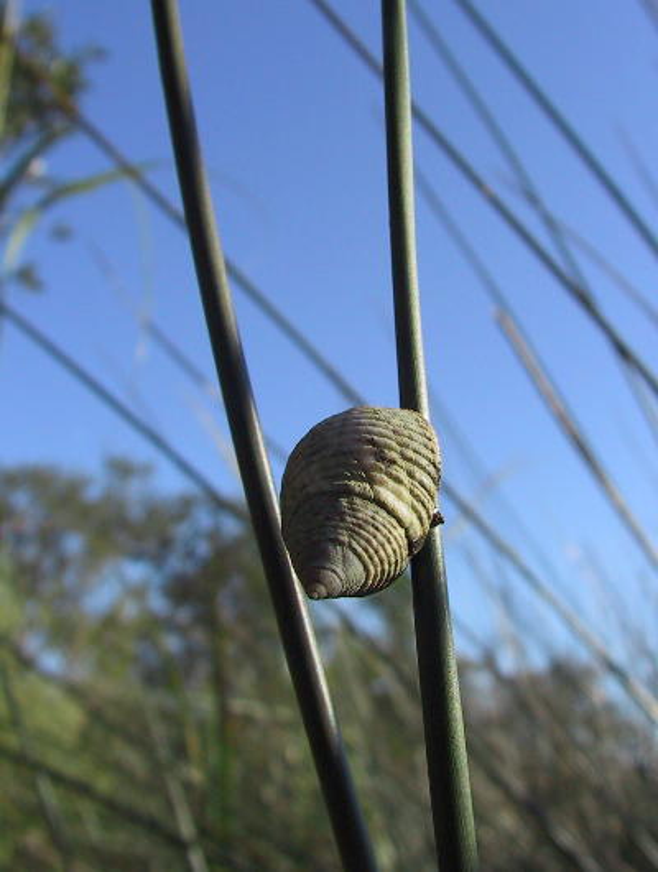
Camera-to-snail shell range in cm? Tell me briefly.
Close to 14.4 cm.
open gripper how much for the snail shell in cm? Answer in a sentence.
It's about 1.4 cm across.
